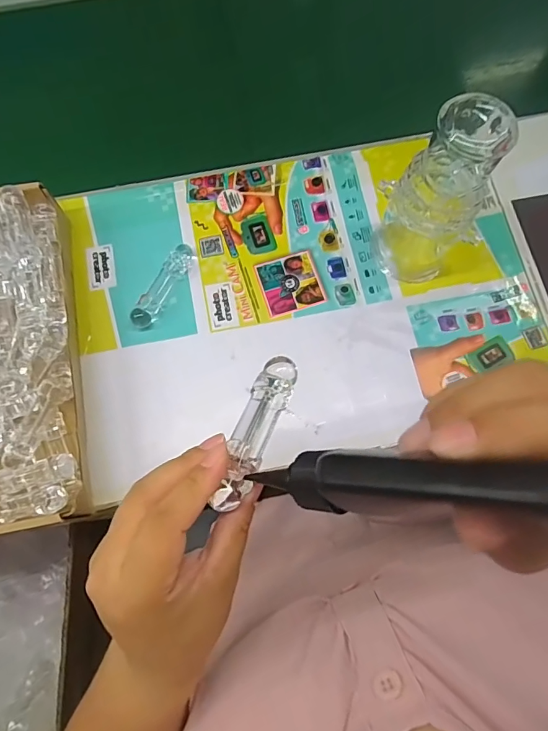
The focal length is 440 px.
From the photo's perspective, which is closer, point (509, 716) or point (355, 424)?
point (509, 716)

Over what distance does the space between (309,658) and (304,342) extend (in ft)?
0.874

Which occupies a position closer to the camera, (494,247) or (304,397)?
(304,397)

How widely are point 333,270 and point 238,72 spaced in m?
0.386

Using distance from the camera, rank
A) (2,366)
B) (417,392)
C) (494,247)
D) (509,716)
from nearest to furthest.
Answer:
(509,716) < (2,366) < (417,392) < (494,247)

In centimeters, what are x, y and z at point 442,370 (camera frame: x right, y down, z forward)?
(16.6, 0.5, 43.6)

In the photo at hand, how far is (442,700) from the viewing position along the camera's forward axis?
216 mm

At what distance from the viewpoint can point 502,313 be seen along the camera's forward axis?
0.450m

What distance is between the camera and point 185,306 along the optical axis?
45.4cm

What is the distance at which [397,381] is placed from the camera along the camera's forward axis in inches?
16.95

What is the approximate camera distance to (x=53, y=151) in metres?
0.605

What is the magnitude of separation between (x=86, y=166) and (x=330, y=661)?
0.659m

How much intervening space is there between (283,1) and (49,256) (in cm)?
51.2

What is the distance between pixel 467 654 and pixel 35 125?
721 millimetres

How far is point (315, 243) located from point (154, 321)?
0.616 feet

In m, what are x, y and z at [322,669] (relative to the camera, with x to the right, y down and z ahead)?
(0.027, 0.172, 0.250)

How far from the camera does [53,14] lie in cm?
54.5

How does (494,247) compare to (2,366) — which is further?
(494,247)

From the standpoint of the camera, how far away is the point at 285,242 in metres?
0.473

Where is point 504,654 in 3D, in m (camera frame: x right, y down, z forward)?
(0.116, 0.146, 0.223)

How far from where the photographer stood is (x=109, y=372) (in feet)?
1.424

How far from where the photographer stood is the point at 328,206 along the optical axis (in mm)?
482

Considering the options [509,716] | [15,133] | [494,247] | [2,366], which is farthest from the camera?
[15,133]
